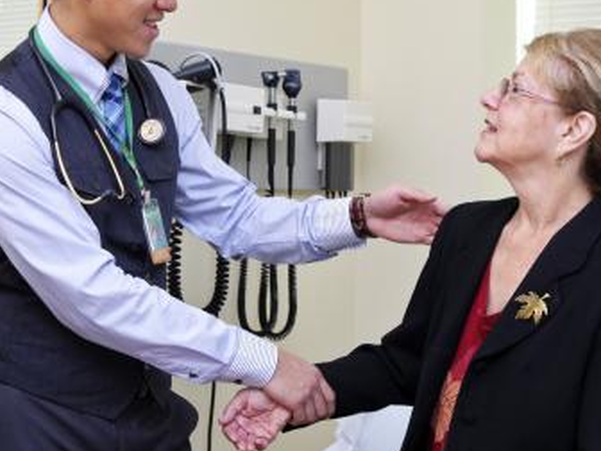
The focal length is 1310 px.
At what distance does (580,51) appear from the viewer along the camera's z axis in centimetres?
195

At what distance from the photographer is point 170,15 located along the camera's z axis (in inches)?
107

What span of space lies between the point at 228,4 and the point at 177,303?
1.07 meters

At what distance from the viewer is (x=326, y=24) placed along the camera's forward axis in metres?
3.24

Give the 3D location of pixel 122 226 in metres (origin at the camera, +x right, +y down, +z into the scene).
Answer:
(-0.28, 0.00, 2.07)

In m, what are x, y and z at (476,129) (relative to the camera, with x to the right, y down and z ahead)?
(0.42, -0.23, 3.21)

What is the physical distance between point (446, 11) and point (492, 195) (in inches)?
18.3

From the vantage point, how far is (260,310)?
9.56 ft

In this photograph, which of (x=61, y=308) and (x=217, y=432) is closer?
(x=61, y=308)

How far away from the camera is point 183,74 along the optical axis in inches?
106

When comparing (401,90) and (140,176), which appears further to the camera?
(401,90)

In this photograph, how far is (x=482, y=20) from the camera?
320 cm

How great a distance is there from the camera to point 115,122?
2.17m

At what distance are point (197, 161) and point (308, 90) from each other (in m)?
0.83

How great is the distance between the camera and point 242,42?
2938 mm

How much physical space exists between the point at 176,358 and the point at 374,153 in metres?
1.47

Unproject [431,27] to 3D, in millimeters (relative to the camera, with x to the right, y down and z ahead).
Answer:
(323, -488, 3273)

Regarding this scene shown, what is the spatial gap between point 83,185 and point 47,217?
103mm

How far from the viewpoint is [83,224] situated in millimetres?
1960

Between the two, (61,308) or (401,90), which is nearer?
(61,308)

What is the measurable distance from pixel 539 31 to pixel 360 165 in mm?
551
